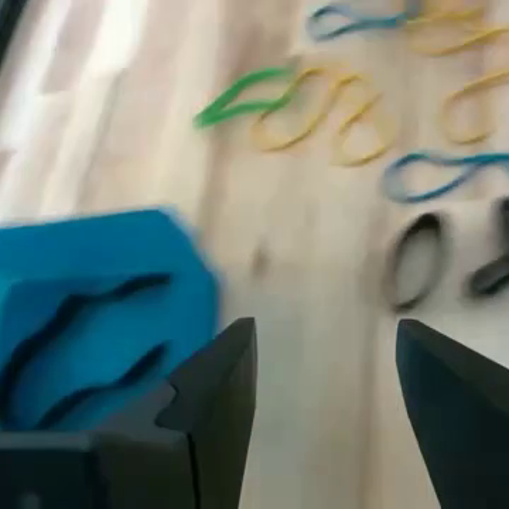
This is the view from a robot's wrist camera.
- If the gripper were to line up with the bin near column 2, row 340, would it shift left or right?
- From what I can see, left.
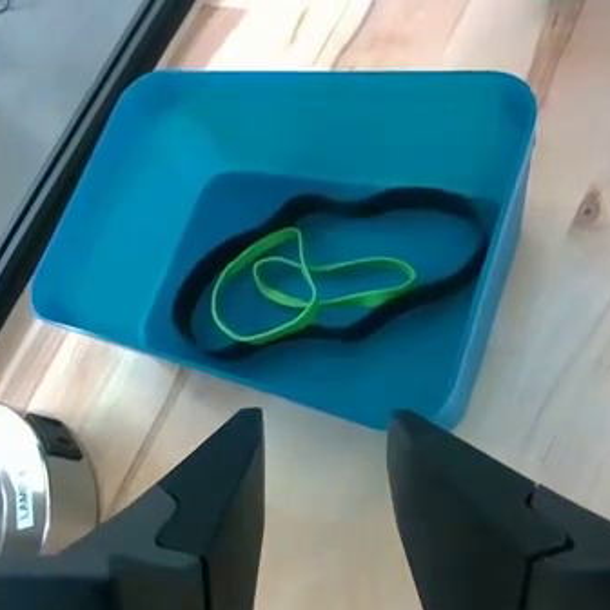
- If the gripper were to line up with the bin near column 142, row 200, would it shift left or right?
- From what I can see, left.
